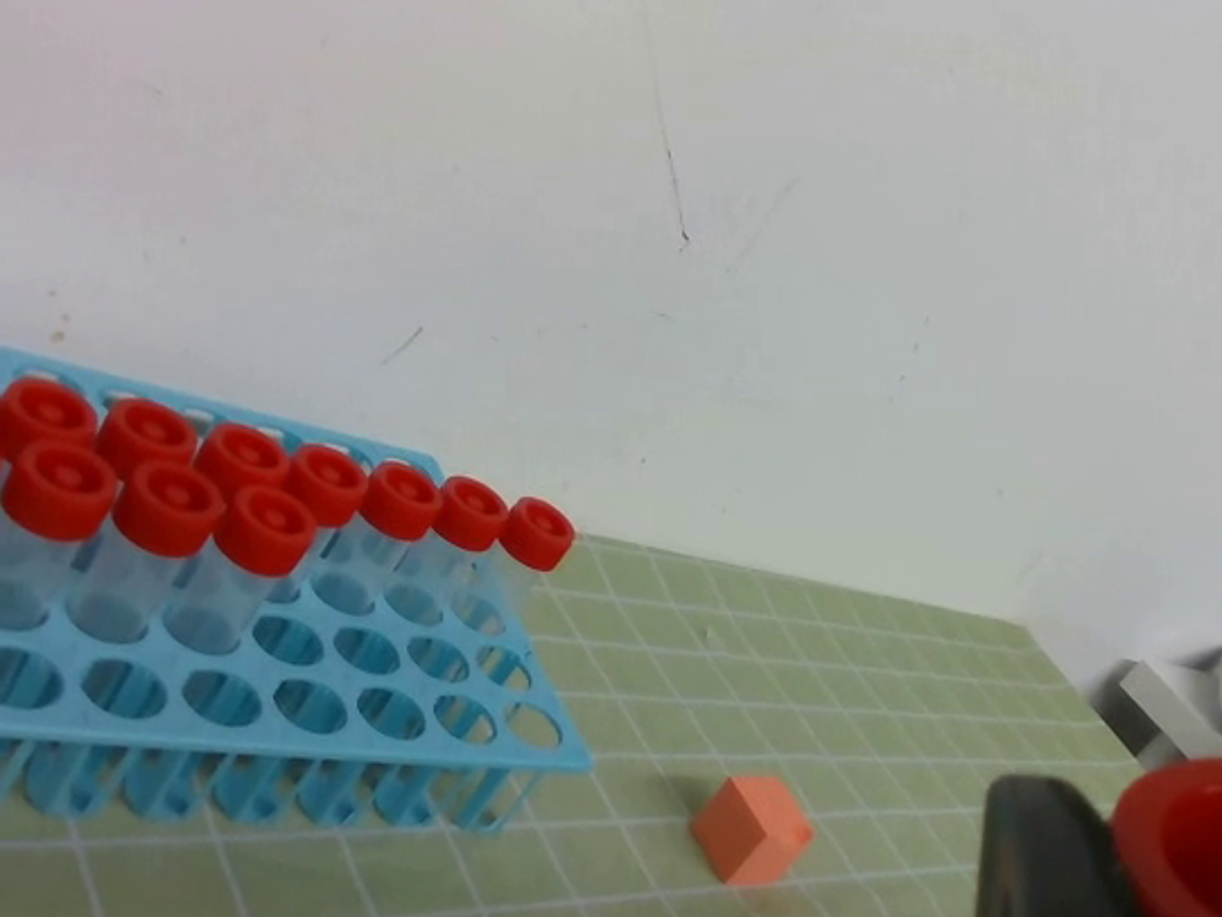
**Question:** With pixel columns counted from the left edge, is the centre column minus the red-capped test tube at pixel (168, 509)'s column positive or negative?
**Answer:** positive

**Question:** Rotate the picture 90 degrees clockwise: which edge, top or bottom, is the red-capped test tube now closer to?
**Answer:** top

